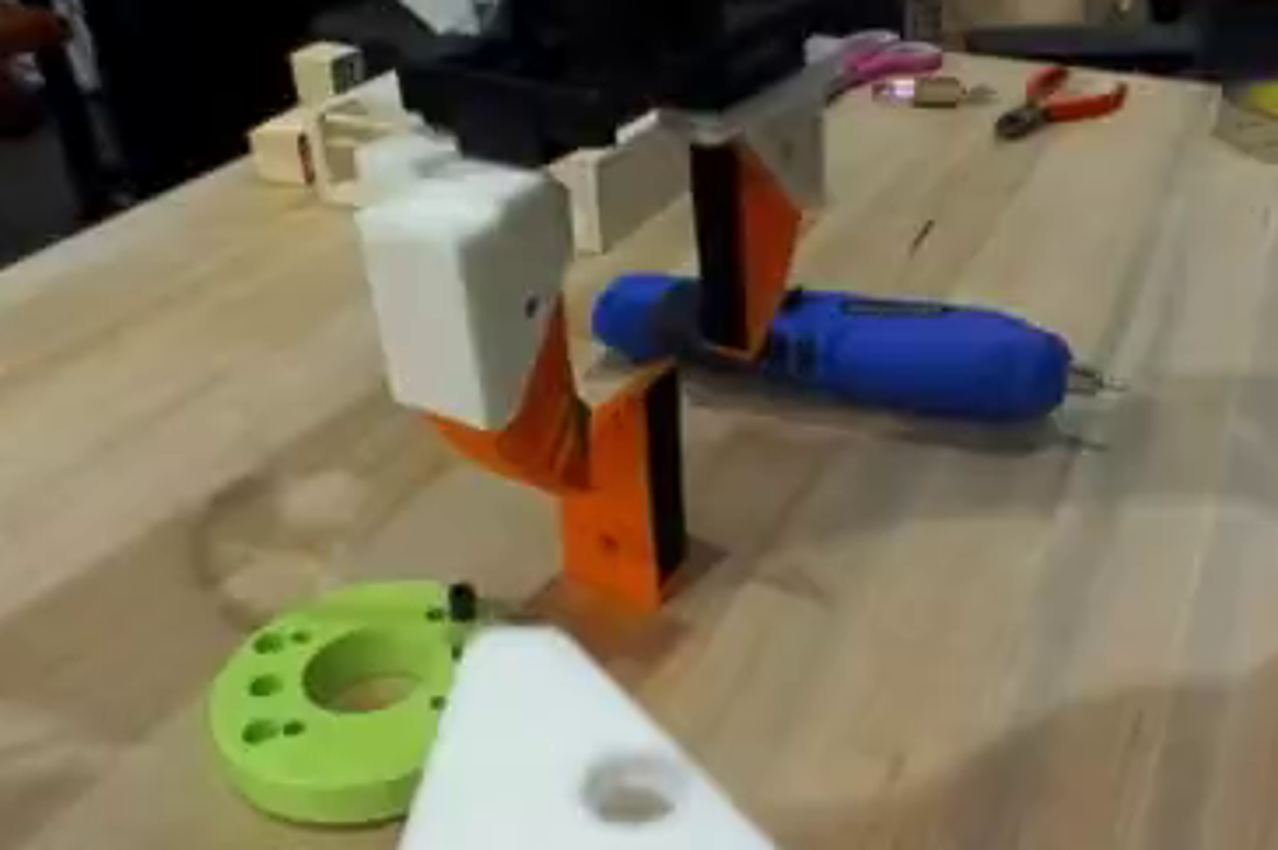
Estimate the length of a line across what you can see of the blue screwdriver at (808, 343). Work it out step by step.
Real size: about 22.9 cm
Endpoints: (592, 317), (1107, 381)
Size in the image = sqrt((1107 - 592)^2 + (381 - 317)^2) = 519 px
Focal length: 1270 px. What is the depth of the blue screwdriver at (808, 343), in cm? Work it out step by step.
Distance = focal length * real size / size in the image = 1270 * 22.9 / 519 = 56.0 cm
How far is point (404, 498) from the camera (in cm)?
48.6
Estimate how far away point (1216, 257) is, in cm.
67.2
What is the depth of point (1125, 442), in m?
0.523
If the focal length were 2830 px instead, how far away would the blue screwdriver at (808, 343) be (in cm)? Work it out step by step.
Distance = focal length * real size / size in the image = 2830 * 22.9 / 519 = 124.9 cm
